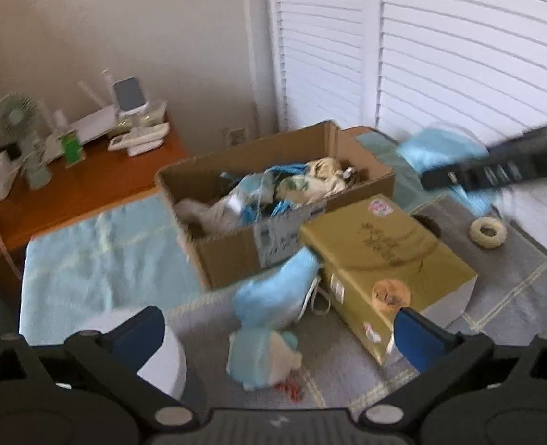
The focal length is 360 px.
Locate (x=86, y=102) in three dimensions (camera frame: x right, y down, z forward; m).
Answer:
(-0.498, -0.320, 0.823)

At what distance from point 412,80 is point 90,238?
502 mm

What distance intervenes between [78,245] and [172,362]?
0.915 feet

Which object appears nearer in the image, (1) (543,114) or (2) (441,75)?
(1) (543,114)

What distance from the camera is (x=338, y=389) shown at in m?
0.253

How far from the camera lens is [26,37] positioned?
0.648 m

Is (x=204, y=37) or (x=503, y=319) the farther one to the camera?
(x=204, y=37)

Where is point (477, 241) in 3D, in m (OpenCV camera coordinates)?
(0.219, 0.020, 0.341)

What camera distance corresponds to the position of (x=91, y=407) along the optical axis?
58 mm

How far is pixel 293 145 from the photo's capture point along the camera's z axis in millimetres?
443

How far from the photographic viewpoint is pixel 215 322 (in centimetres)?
31.3

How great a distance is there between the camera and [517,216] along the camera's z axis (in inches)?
14.90

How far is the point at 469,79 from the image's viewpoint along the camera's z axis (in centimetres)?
38.0

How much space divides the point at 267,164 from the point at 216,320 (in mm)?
210

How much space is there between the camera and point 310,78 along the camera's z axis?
822 mm

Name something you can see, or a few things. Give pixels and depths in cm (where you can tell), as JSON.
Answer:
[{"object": "cream ring", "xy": [488, 232]}, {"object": "small light-blue plush toy", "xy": [271, 321]}, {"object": "grey bed cover", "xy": [524, 311], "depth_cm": 27.6}, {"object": "yellow-wrapped tissue pack", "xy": [384, 254], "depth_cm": 27.6}]

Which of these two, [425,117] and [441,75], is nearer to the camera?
[441,75]

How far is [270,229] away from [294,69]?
2.271ft
